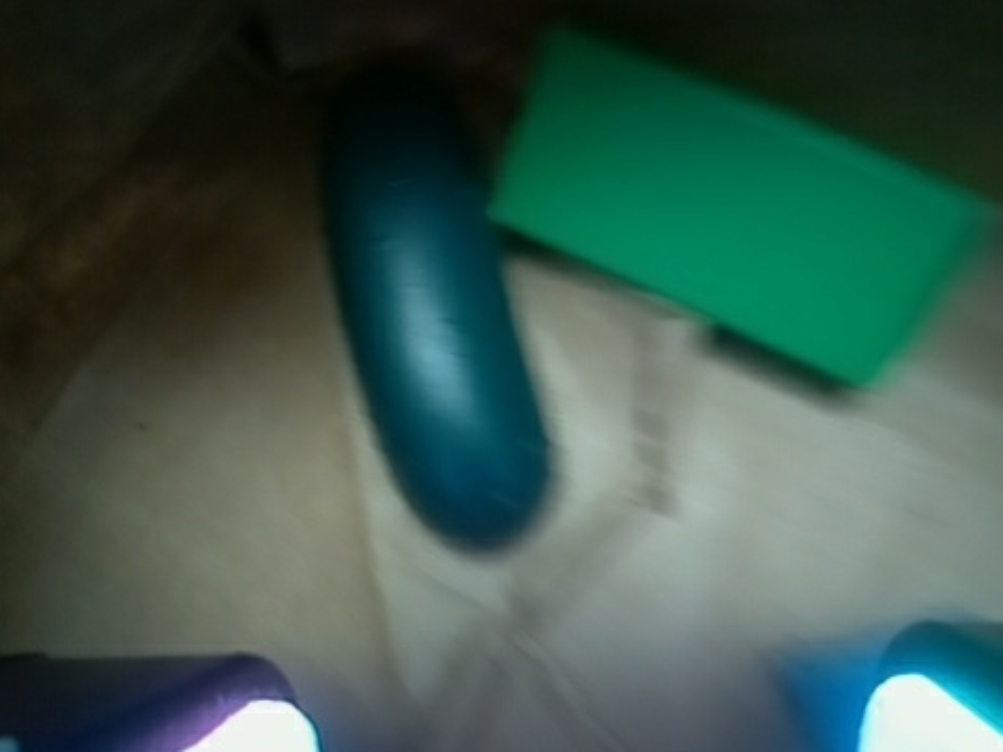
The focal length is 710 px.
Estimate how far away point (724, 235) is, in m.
0.095
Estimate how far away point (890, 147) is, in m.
0.091
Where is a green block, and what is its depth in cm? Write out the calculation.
Position in the image: (808, 243)
Opposite edges: (690, 309), (778, 111)
Size in the image = √((778 − 690)² + (309 − 111)²) = 217 px
Actual size ≈ 2.8 cm
Depth = focal length × actual size / size in the image = 710 × 2.8 / 217 = 9.2 cm
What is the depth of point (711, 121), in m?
0.090
